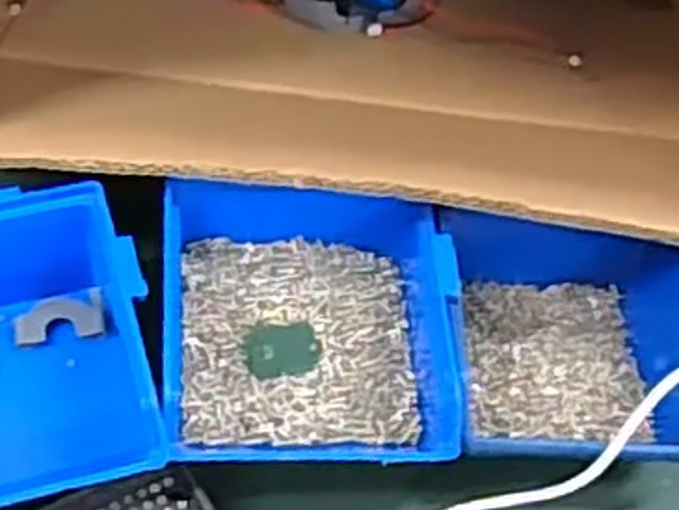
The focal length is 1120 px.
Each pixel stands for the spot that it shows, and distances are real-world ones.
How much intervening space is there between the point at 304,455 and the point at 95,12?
28.6 cm

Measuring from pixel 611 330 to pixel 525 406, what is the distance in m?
0.065

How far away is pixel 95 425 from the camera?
0.461m

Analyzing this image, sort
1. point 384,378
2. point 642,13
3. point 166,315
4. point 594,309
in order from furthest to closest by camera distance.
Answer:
point 642,13, point 594,309, point 384,378, point 166,315

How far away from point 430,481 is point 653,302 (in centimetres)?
13.6

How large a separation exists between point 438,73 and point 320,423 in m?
0.216

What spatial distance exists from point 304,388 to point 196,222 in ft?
0.296

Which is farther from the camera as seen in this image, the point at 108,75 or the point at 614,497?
the point at 108,75

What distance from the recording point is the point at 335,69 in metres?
0.586

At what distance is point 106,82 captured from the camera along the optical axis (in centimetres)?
55.8

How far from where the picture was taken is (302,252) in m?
0.511

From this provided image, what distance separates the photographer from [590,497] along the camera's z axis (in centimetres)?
48.5

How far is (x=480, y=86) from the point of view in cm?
58.3

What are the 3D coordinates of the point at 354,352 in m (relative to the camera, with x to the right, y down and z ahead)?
(0.006, 0.043, 0.490)

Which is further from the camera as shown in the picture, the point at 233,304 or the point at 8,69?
the point at 8,69

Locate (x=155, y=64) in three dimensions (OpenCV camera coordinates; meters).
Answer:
(-0.095, -0.099, 0.576)

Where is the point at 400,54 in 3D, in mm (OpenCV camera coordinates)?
(33, -107, 604)

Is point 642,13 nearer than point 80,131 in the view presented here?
No

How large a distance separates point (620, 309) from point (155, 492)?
0.778 ft

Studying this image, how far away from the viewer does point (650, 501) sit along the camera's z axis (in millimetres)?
486

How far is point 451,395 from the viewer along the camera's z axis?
0.433 meters

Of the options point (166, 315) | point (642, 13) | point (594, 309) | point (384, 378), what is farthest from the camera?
point (642, 13)

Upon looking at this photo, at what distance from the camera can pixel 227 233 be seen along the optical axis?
50.8cm
